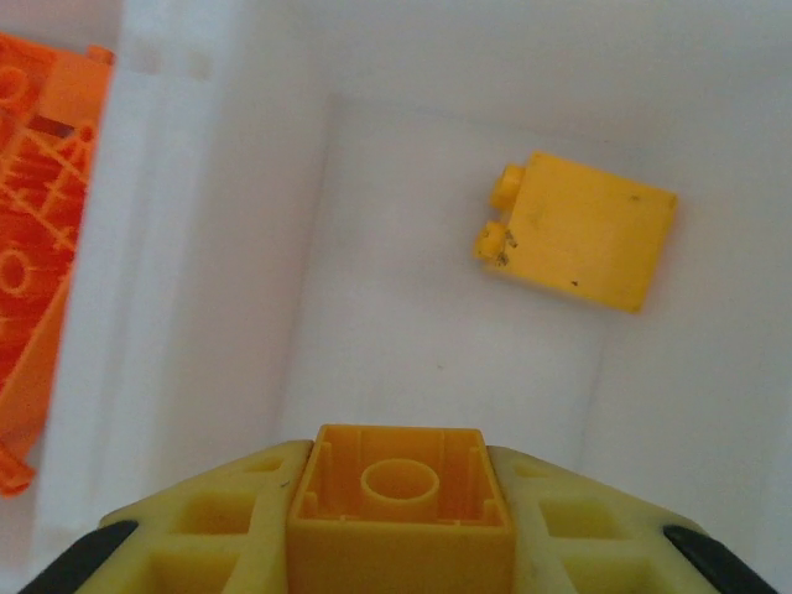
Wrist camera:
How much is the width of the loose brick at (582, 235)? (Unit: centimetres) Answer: 3.3cm
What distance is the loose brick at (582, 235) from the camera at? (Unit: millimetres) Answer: 130mm
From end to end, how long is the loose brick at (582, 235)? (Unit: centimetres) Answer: 5.0cm
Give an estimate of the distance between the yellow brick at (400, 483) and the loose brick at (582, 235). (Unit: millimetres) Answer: 84mm
